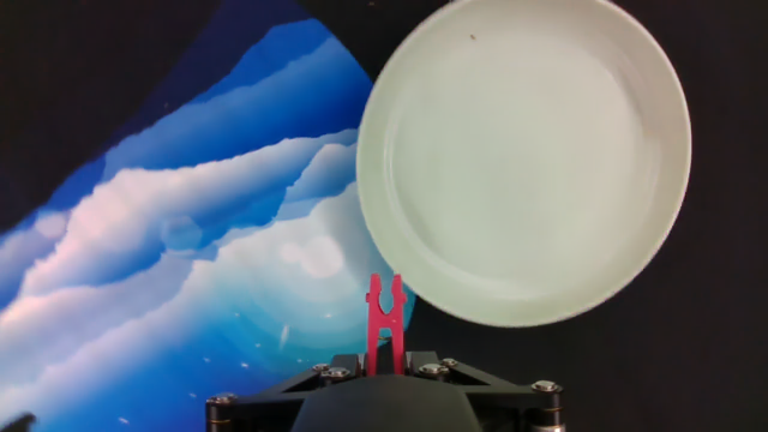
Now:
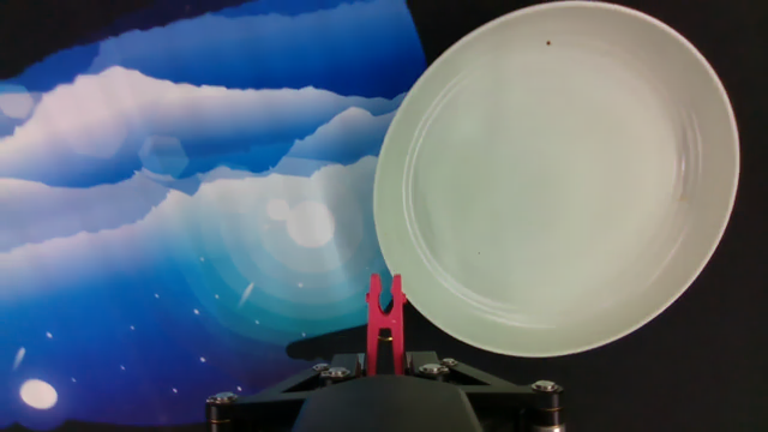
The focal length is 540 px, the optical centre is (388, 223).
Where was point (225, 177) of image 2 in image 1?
[237, 237]
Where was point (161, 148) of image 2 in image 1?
[176, 228]
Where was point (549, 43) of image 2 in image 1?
[473, 38]
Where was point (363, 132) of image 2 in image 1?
[341, 163]
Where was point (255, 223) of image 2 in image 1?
[272, 270]
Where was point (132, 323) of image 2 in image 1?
[192, 390]
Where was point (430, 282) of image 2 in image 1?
[439, 278]
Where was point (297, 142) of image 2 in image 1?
[288, 189]
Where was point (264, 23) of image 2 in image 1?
[233, 98]
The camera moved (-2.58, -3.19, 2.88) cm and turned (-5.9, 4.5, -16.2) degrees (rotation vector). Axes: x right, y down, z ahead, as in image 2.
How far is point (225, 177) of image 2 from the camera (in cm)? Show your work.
Same point in image 1: (237, 237)
Lens distortion: small
Without the rotation = (237, 237) rotated by (5.9, -4.5, 16.2) degrees = (200, 131)
Disparity in y = 131 − 177 = -46 px
Pixels from centre = 131 − 223 = -92 px
Depth = (focal length × move down − pixels from centre × move ahead) ÷ disparity = (540 × (-3.19) − (-92) × 2.88) ÷ (-46) = (-1722.6 − (-264.96)) ÷ (-46) = -1457.64 ÷ (-46) = 31.7 cm
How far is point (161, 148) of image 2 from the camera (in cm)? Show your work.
Same point in image 1: (176, 228)
Lens distortion: small
Without the rotation = (176, 228) rotated by (5.9, -4.5, 16.2) degrees = (139, 104)
Disparity in y = 104 − 148 = -44 px
Pixels from centre = 104 − 223 = -119 px
Depth = (focal length × move down − pixels from centre × move ahead) ÷ disparity = (540 × (-3.19) − (-119) × 2.88) ÷ (-44) = (-1722.6 − (-342.72)) ÷ (-44) = -1379.88 ÷ (-44) = 31.4 cm
